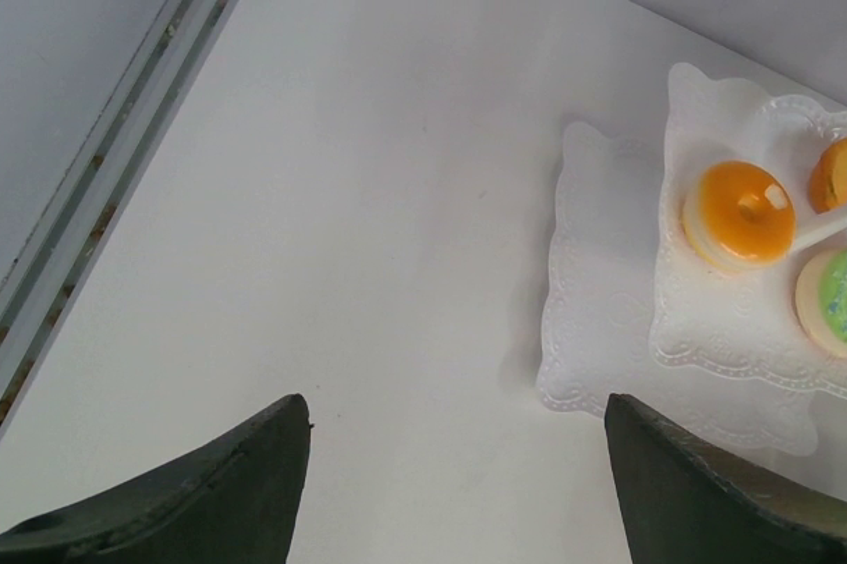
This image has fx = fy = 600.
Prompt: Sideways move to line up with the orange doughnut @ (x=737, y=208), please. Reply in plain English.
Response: 161 mm right, more or less.

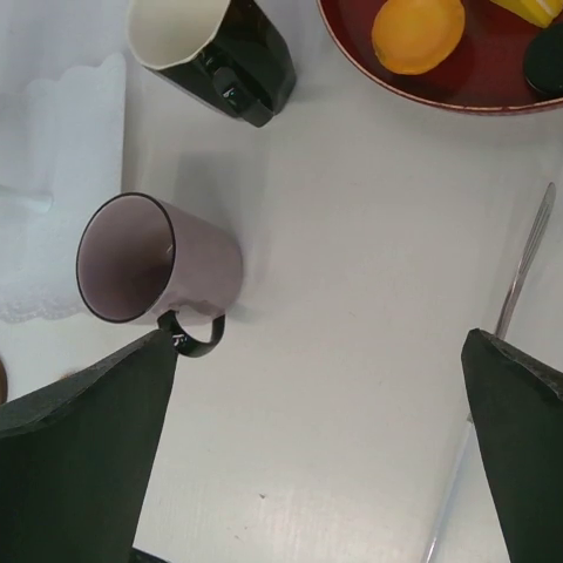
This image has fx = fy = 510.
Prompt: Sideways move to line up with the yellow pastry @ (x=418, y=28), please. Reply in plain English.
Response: 64 mm right, more or less.

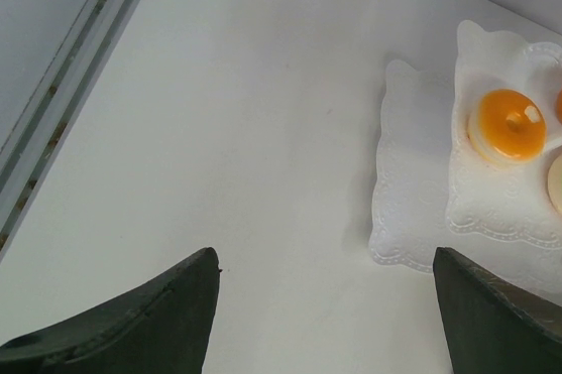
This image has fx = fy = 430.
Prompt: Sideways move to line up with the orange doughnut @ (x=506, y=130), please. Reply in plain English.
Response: 147 mm right, more or less.

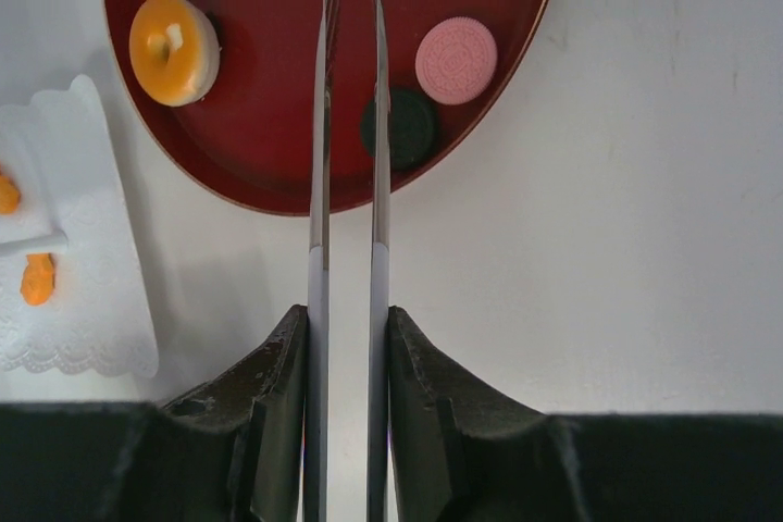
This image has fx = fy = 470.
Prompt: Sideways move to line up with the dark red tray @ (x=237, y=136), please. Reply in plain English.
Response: 81 mm left, more or less.

